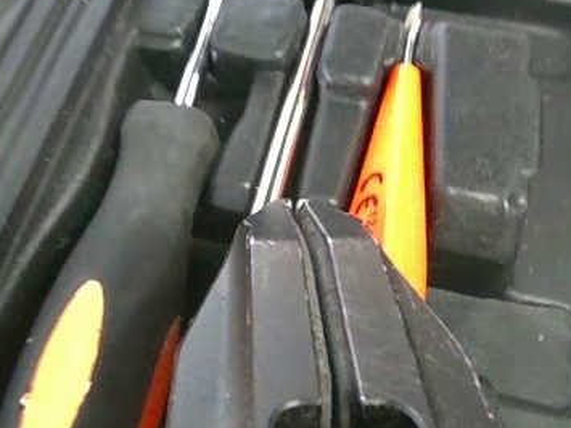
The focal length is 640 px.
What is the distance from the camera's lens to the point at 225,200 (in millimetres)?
121

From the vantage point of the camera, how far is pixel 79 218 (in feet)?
0.382

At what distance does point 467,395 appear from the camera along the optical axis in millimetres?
71

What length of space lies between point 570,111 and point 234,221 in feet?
0.268

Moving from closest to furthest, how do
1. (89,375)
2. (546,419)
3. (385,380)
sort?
(385,380) < (89,375) < (546,419)

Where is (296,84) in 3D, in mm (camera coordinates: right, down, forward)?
(2, -27, 130)

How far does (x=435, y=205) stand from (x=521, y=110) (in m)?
0.027

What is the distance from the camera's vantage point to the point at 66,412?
92mm

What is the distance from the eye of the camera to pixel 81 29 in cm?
12.6

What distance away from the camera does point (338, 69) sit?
0.419 feet

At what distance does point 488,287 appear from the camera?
124mm

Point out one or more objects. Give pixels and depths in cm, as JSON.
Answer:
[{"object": "small orange tester screwdriver", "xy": [393, 172], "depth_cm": 11.7}]

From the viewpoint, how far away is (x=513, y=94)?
12.5 centimetres

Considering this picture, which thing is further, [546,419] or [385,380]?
[546,419]

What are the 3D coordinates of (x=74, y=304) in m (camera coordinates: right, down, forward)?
(-0.034, 0.015, 0.100)

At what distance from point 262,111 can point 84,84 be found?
0.036 metres

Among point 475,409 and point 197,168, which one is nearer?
point 475,409
